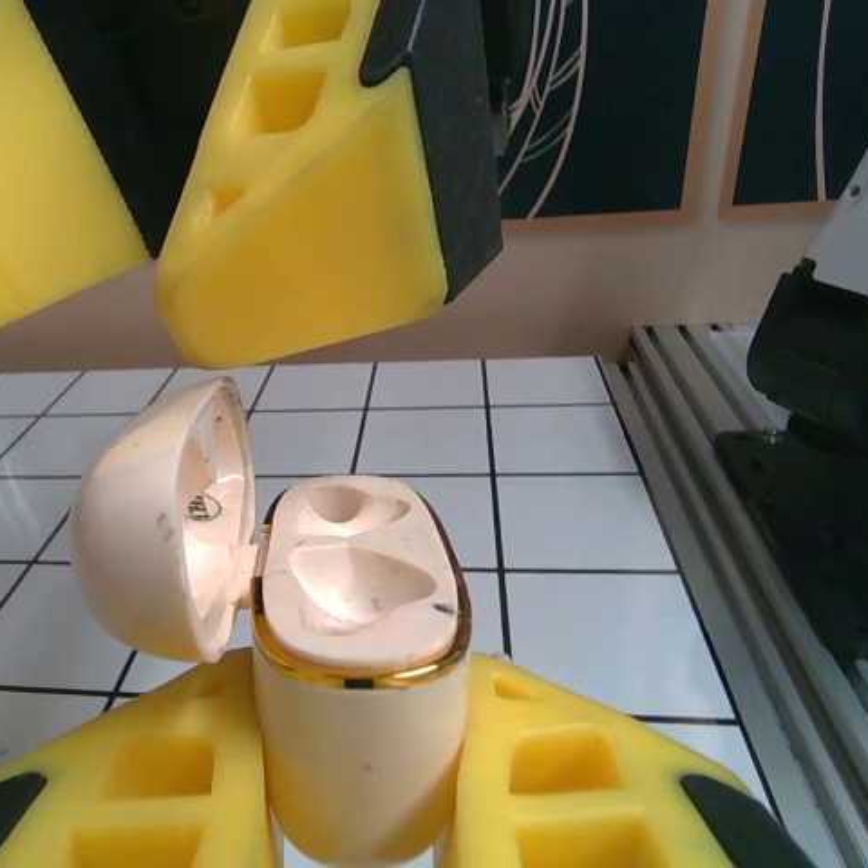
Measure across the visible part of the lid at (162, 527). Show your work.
Actual size ~ 2.8 cm
Edge pixels: (158, 402), (167, 659)
Size in the image = sqrt((167 - 158)**2 + (659 - 402)**2) = 257 px
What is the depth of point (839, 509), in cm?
38.3
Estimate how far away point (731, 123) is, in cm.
59.6
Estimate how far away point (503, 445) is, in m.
0.534
